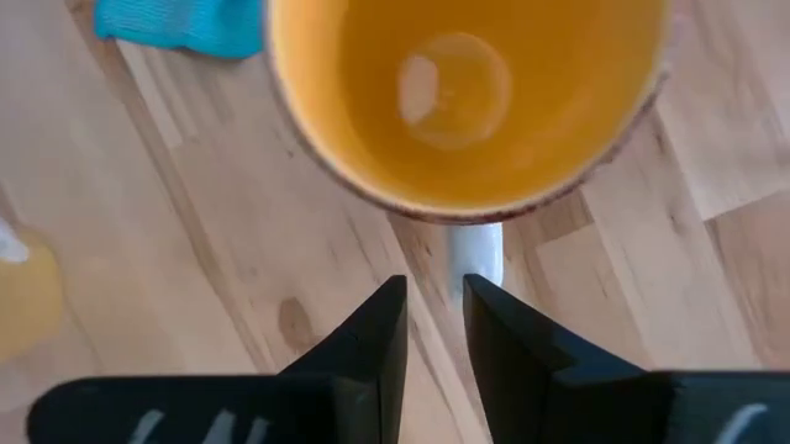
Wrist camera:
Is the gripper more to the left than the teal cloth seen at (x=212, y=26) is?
no
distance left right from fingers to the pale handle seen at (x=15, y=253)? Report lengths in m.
left: 0.189 metres
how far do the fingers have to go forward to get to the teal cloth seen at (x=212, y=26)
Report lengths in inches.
4.1 inches
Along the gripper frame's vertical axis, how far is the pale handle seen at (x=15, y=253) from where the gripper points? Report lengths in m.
down: 0.022 metres
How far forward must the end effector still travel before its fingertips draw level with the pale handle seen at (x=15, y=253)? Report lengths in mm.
70 millimetres
